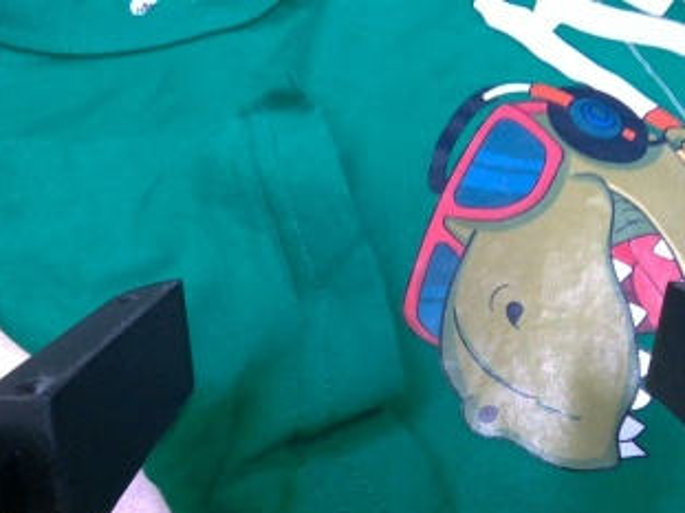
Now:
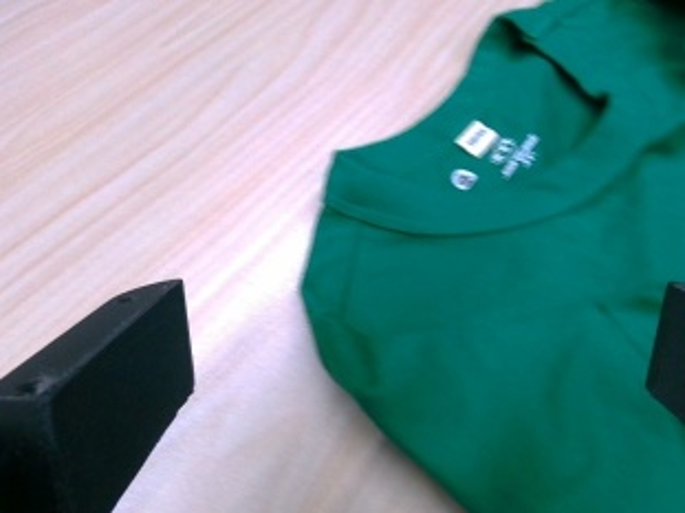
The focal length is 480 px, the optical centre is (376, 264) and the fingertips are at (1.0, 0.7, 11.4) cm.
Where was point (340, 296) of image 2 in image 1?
out of view
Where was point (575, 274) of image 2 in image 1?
[228, 84]
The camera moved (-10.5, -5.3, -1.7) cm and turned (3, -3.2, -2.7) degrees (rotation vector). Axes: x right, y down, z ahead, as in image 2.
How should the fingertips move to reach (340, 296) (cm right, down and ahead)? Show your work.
Same point in image 1: out of view, so can't triangulate
Estimated depth ≈ 16.5 cm
Right of the camera = (x - centre x) × depth / focal length = (340 - 376) × 16.5 / 480 = -1.2 cm
Down from the camera = (y - centre y) × depth / focal length = (296 - 264) × 16.5 / 480 = 1.1 cm
Offset = (right, down, depth) - fingertips = (-1.2, 1.1, 16.5) - (1.0, 0.7, 11.4) = (-2.2, 0.4, 5.1) cm
Between the fingers? no
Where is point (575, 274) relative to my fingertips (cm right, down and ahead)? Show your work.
Same point in image 1: (228, 84)
Lens distortion: small
Without the rotation = (228, 84) rotated by (-3, 3.2, 2.7) degrees = (267, 109)
Parallax in x = 267 - 575 = -308 px
Pixels from centre = 267 - 376 = -109 px
Depth = (focal length × move right - pixels from centre × move ahead) / parallax = (480 × (-10.5) - (-109) × (-1.7)) / (-308) = (-5040 - 185.3) / (-308) = -5225.3 / (-308) = 17.0 cm
Right of the camera = (x - centre x) × depth / focal length = (575 - 376) × 17.0 / 480 = 7.0 cm
Down from the camera = (y - centre y) × depth / focal length = (274 - 264) × 17.0 / 480 = 0.4 cm
Offset = (right, down, depth) - fingertips = (7.0, 0.4, 17.0) - (1.0, 0.7, 11.4) = (6.0, -0.3, 5.6) cm
Between the fingers? no
